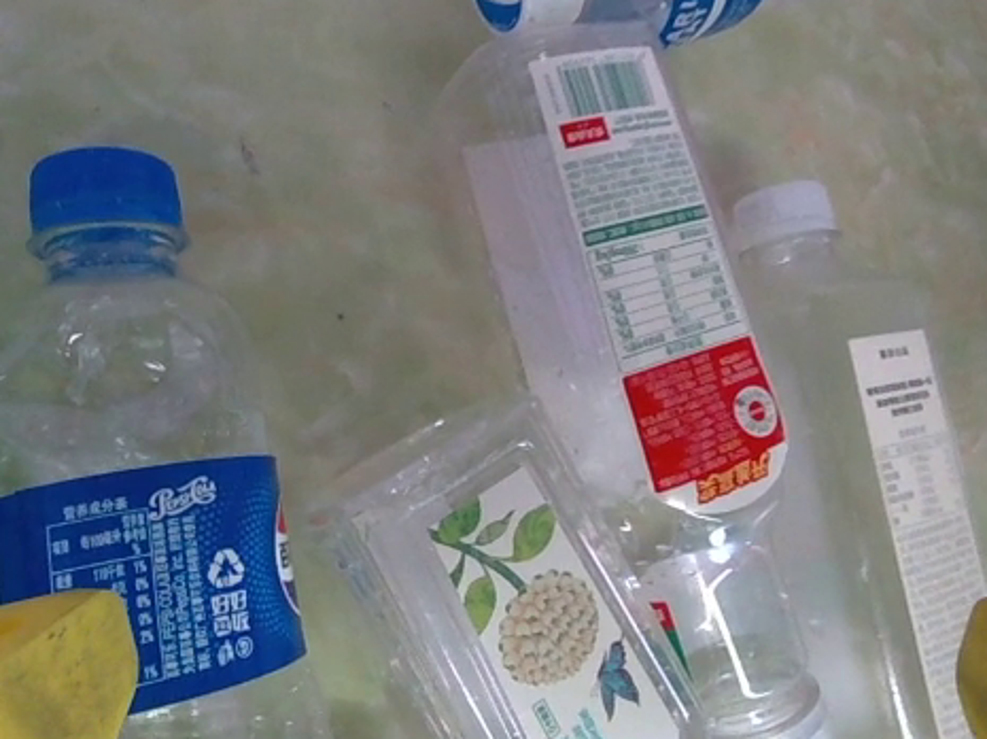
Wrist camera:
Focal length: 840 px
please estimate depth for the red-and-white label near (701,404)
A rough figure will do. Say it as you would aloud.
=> twenty centimetres
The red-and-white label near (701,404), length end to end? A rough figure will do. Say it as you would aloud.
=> twelve centimetres
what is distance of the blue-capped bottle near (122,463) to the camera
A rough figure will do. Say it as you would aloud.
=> fifteen centimetres
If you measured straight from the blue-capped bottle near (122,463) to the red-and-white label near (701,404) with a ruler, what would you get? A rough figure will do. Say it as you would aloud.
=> thirteen centimetres
